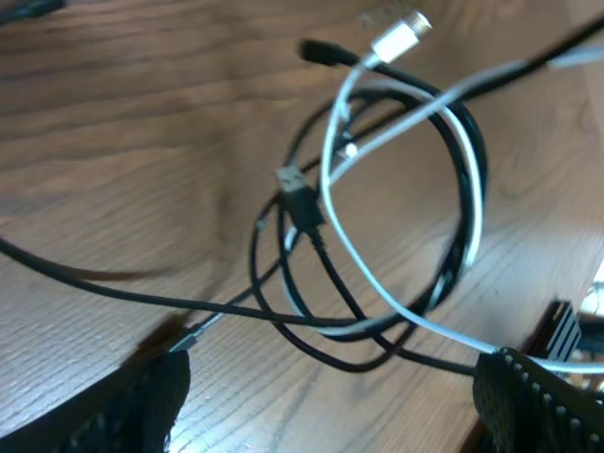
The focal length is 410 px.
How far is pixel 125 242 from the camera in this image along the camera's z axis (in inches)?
9.25

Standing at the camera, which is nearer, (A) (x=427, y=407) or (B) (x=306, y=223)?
(B) (x=306, y=223)

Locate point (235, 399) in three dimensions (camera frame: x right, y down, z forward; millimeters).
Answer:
(-42, 111, 266)

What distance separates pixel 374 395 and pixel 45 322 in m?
0.24

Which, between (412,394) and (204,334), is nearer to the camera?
(204,334)

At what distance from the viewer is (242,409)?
268 millimetres

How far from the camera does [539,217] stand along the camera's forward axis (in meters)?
0.55

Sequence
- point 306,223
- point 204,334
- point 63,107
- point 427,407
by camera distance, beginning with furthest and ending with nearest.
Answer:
point 427,407 → point 204,334 → point 63,107 → point 306,223

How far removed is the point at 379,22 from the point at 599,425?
0.39m

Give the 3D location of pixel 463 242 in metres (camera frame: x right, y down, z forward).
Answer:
(0.065, 0.006, 0.159)

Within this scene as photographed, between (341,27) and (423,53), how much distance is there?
113 mm

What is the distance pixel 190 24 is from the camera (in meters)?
0.27

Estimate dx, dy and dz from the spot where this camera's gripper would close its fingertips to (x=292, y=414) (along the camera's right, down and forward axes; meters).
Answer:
(-0.013, 0.099, 0.194)

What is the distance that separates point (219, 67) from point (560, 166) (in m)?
0.56

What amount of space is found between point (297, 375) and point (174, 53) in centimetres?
23.0

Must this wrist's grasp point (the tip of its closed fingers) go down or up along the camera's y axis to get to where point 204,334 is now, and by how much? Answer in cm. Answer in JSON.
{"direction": "down", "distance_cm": 3.3}

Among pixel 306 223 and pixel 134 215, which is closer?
pixel 306 223

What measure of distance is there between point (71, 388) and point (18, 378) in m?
0.02

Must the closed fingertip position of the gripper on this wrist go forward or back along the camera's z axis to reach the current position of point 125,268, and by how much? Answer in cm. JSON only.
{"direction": "forward", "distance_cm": 13.9}

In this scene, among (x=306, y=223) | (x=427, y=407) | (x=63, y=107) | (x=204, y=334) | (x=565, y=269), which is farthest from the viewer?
(x=565, y=269)

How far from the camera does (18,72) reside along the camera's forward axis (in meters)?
0.21

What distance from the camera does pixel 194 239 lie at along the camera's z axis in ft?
0.85

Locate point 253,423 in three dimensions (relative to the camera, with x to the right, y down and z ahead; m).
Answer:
(-0.031, 0.130, 0.271)

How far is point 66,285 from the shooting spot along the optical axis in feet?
0.71

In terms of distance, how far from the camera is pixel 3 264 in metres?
0.20

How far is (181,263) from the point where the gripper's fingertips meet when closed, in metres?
0.18

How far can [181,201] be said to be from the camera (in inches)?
10.04
